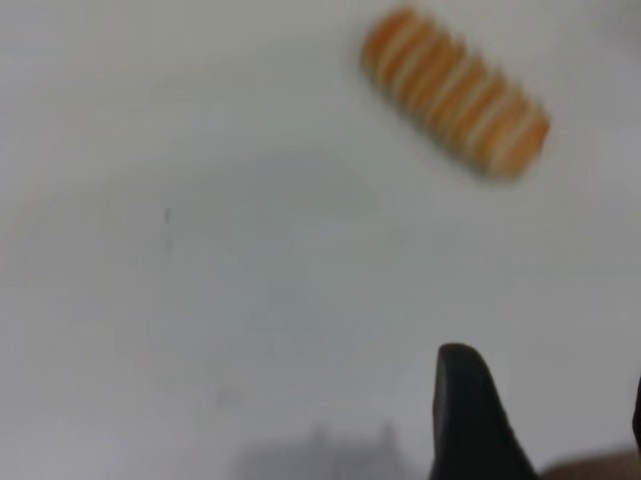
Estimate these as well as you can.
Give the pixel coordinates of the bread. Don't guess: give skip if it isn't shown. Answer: (457, 93)
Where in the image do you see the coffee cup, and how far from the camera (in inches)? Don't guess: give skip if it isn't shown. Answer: skip
